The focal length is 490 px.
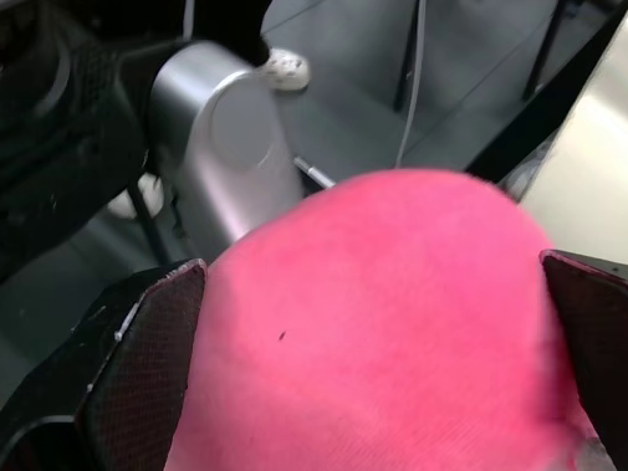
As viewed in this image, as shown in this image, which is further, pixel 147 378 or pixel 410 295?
pixel 410 295

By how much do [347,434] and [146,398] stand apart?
34 mm

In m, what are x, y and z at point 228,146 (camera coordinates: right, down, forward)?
(-0.056, -0.059, 0.327)

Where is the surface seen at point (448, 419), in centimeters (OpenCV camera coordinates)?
(2.3, 3.2, 8.4)

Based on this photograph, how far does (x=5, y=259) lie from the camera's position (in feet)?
0.796

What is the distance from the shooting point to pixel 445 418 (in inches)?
3.33

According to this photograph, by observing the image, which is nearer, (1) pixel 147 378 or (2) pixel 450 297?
(1) pixel 147 378

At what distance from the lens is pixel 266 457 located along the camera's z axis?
84 mm

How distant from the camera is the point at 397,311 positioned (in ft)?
0.304

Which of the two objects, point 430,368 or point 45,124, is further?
point 45,124

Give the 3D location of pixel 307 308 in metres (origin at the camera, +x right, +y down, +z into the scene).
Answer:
(-0.001, 0.014, 0.094)

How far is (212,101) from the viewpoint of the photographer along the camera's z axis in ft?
1.003

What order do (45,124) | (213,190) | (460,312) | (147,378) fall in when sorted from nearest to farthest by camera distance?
(147,378) < (460,312) < (45,124) < (213,190)

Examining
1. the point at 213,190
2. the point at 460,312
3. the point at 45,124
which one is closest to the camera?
the point at 460,312

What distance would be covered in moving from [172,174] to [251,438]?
27.2 cm

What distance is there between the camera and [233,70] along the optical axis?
0.316 meters

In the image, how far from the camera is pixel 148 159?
0.335 meters

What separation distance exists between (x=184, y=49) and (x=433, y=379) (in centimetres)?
29.5

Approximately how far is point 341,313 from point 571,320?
0.136 feet

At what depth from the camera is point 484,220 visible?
0.101 meters

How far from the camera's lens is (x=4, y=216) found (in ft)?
0.757

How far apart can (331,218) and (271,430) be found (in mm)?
46

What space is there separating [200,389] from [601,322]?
0.226ft
